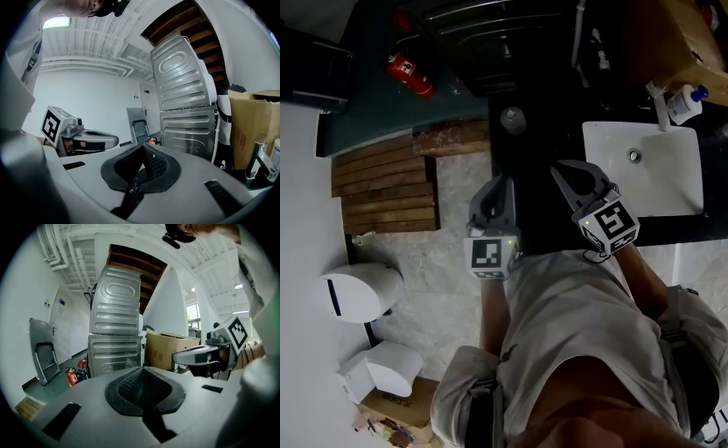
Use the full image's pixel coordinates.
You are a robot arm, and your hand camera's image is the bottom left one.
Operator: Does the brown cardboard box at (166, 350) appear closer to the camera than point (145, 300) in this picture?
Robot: yes
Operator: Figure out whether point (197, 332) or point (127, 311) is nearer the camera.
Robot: point (127, 311)
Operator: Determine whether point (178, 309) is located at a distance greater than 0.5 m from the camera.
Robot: yes
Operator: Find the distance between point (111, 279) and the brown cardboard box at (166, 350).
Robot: approximately 0.918 m
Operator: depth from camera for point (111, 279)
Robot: approximately 0.532 m
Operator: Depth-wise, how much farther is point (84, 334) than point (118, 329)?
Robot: approximately 2.219 m
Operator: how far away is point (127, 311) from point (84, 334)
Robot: approximately 3.543 m
